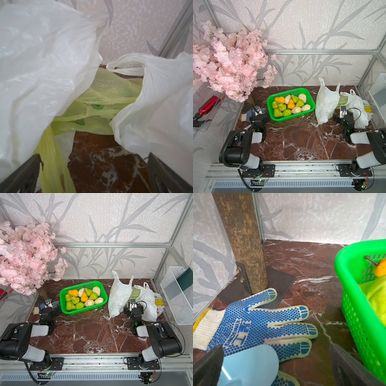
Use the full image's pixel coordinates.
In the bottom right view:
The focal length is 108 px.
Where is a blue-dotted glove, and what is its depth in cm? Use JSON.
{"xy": [256, 326], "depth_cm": 19.4}
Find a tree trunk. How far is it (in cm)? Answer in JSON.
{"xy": [242, 243], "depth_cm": 16.7}
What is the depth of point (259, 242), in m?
0.187
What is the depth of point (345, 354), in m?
0.079
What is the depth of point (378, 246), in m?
0.166
